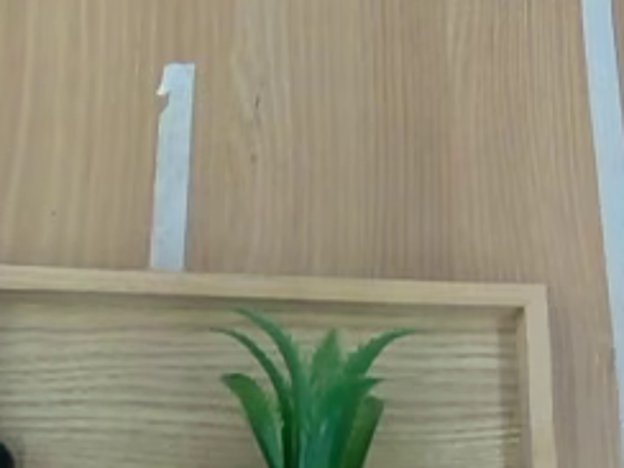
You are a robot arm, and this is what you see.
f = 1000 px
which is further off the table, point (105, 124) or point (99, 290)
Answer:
point (99, 290)
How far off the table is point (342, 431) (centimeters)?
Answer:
around 6 centimetres
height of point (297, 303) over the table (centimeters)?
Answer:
around 2 centimetres
